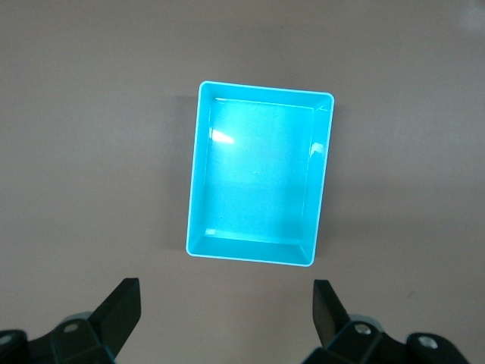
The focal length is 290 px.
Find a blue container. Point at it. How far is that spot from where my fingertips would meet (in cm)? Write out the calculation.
Where the fingertips would meet: pixel (226, 296), depth ~ 16.4 cm
Blue container: pixel (263, 136), depth ~ 62.8 cm
Ahead = object depth - fingertip depth = 62.8 - 16.4 = 46.4 cm
Right of the fingertips ~ 5.0 cm
Down from the fingertips ~ -16.5 cm
Total distance = sqrt(ahead**2 + right**2 + down**2) = sqrt(46.4**2 + 5.0**2 + (-16.5)**2) = 49.5 cm
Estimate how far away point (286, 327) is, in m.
0.672
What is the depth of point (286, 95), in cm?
55.6
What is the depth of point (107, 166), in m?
0.632
